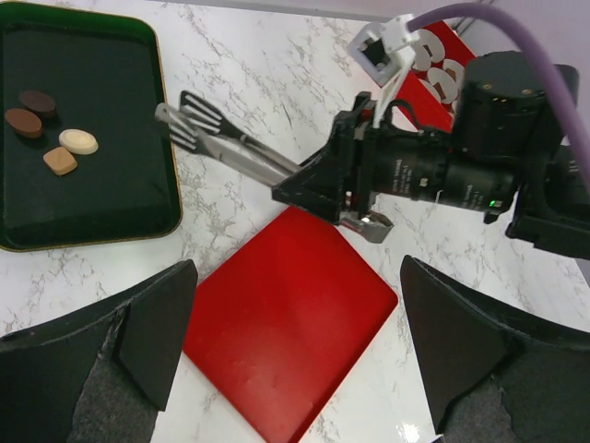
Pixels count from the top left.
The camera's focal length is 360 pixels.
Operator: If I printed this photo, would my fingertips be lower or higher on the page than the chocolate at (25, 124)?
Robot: lower
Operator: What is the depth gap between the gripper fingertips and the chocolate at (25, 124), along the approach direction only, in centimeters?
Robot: 24.6
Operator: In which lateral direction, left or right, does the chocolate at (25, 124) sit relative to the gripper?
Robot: left
